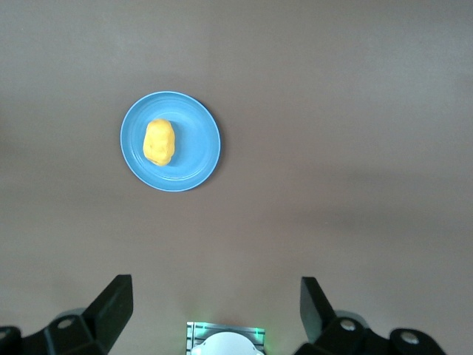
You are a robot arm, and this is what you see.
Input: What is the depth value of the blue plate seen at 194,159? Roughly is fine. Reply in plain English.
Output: About 23 in from the camera.
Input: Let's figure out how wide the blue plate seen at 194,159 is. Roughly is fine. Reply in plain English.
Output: Close to 8 in.
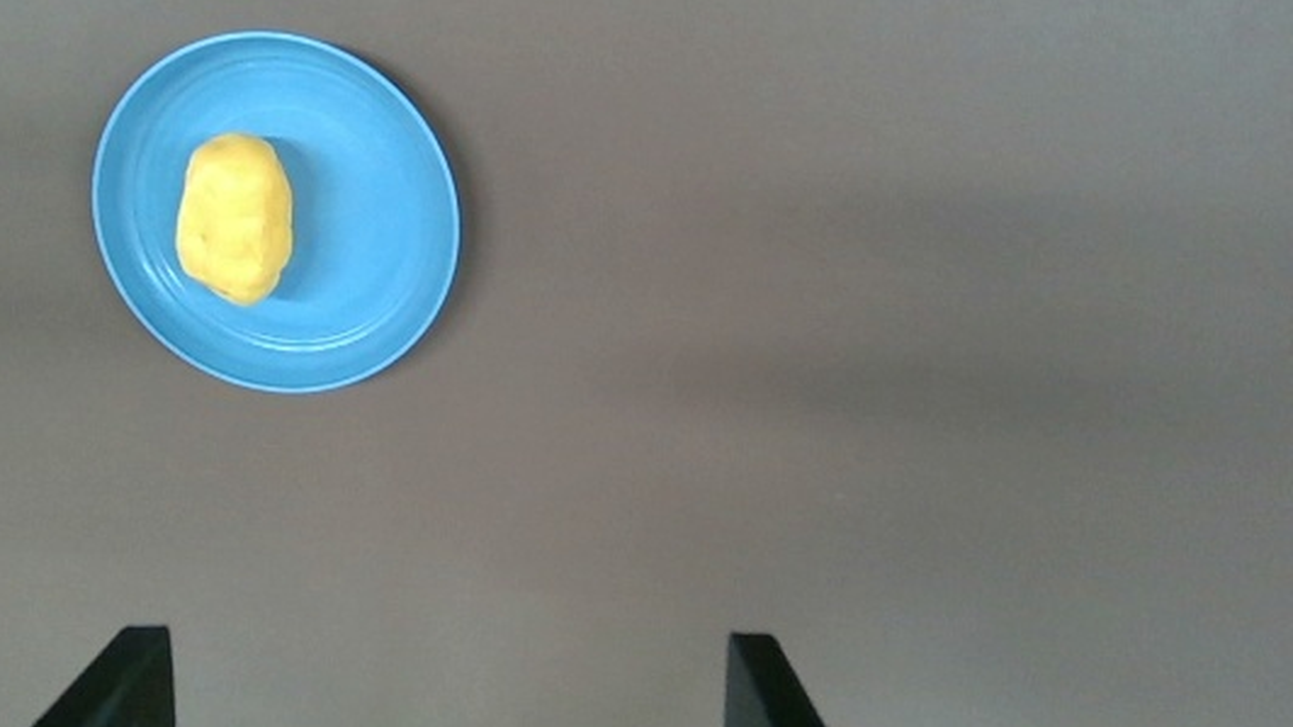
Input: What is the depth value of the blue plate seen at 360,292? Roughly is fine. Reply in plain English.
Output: About 21 in from the camera.
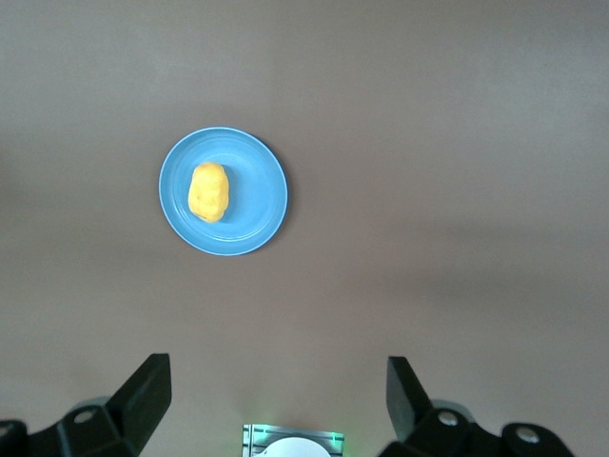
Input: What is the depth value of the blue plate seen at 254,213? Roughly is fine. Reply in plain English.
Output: About 23 in from the camera.
